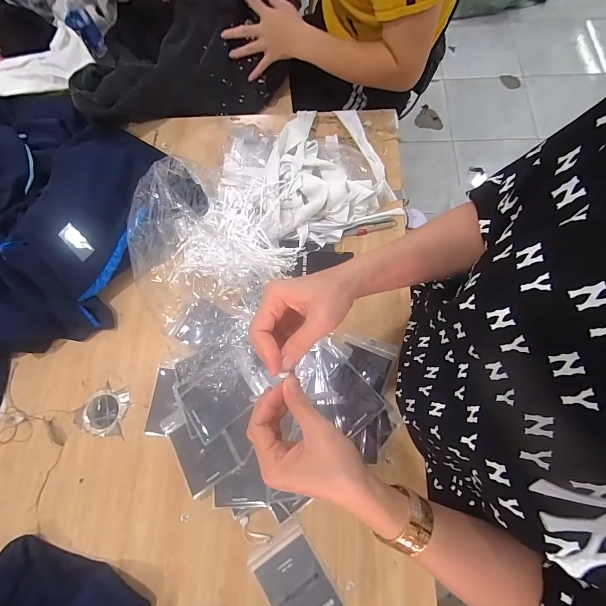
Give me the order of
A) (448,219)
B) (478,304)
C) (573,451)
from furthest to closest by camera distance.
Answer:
(448,219) > (478,304) > (573,451)

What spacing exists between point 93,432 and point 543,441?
0.584m

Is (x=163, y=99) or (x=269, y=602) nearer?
(x=269, y=602)

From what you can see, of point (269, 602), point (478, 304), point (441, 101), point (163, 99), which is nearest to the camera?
point (478, 304)

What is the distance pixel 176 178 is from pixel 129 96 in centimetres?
25.8

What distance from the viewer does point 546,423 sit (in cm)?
22.8

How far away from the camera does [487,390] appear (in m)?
0.284

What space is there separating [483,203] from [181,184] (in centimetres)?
43.0

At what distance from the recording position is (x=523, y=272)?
24.3cm

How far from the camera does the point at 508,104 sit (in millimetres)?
1562

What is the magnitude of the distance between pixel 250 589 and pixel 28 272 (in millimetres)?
568

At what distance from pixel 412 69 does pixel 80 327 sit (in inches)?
29.98

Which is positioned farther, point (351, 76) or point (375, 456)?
point (351, 76)

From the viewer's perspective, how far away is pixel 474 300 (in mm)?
279

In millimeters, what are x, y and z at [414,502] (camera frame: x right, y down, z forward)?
(96, 172, 290)

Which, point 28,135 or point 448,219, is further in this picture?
point 28,135

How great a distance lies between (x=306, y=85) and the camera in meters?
0.747

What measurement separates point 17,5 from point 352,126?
0.739 meters

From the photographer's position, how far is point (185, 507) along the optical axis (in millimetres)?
490

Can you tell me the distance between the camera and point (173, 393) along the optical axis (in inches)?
21.08

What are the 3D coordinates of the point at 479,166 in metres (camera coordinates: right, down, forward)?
(0.787, -0.610, 1.497)

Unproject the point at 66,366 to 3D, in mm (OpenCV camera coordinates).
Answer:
(-397, 106, 562)

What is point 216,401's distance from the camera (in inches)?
19.84
